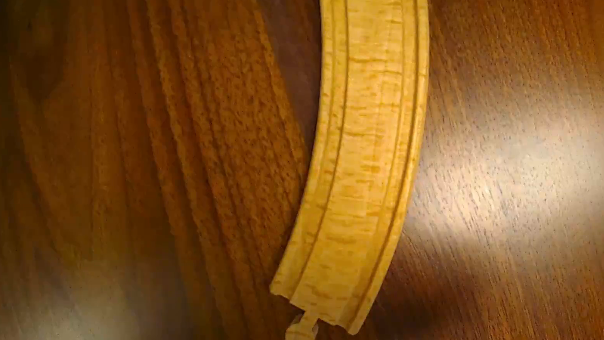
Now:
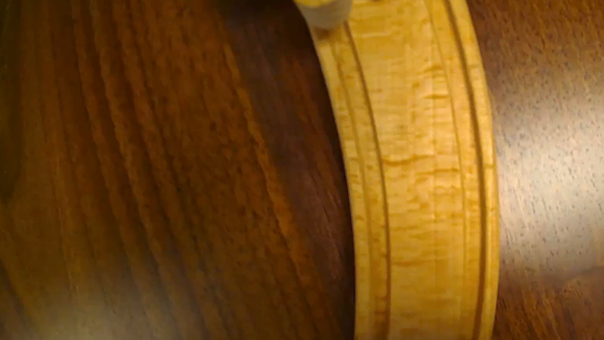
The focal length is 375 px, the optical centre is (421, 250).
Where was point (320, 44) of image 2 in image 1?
out of view
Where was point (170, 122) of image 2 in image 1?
[199, 34]
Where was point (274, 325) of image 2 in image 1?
[270, 192]
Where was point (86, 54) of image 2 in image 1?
out of view
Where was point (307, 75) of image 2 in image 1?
[306, 3]
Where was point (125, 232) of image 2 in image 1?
[152, 118]
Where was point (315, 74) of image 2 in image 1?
[312, 2]
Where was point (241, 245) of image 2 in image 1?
[248, 126]
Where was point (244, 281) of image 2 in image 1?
[248, 156]
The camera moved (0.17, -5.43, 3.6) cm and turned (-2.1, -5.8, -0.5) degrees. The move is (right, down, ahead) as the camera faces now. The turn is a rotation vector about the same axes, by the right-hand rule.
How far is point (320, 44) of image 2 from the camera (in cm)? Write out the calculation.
Same point in image 1: out of view, so can't triangulate
Depth ≈ 9.2 cm
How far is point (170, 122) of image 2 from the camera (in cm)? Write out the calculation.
Same point in image 1: (199, 34)
Lens distortion: too large to triangulate
Depth ≈ 10.6 cm
